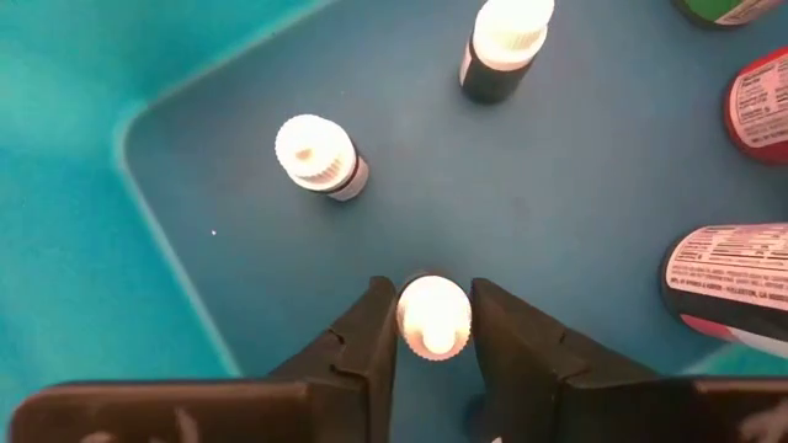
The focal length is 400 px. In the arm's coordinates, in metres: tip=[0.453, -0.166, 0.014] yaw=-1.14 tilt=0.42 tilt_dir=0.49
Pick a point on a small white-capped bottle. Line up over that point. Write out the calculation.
Small white-capped bottle: at (434, 307)
Spot straight below the gripper: (434, 292)
Gap right in the picture ≈ -0.002 m
Gap up in the picture ≈ 0.000 m
Picture right, in the arm's axes = (cos(yaw), sin(yaw)) = (cos(-1.14), sin(-1.14)) = (0.418, -0.909)
Picture up, in the arm's axes = (-sin(yaw), cos(yaw)) = (0.909, 0.418)
Move = gap right × picture right + gap up × picture up = -0.002 × (0.418, -0.909) + 0.000 × (0.909, 0.418) = (-0.001, 0.002) m
New position = tip + move = (0.453, -0.166) + (-0.001, 0.002) = (0.452, -0.164) m
Distance to move = √((-0.001)² + 0.002²) = 0.002 m
Lined up to begin with (within 0.02 m)? 0.002 < 0.02, so yes
